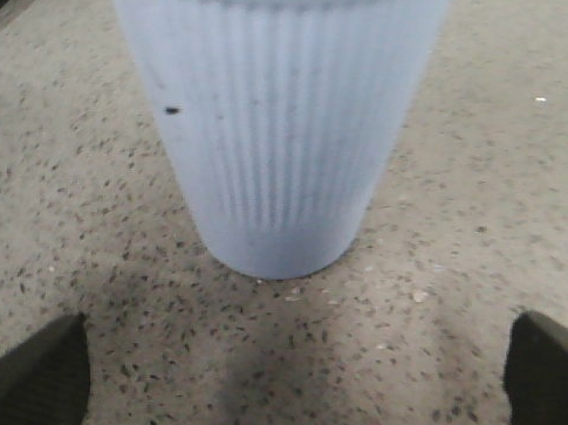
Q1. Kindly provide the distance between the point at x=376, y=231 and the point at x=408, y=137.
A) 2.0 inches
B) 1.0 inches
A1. A

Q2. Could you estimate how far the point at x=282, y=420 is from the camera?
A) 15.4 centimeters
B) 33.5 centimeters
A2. A

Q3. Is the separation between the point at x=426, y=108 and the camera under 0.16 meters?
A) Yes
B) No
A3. B

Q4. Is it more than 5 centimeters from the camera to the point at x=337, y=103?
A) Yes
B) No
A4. A

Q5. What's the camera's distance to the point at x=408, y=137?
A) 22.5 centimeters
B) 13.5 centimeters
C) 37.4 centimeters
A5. A

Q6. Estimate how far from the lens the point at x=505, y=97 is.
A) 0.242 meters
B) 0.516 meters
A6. A

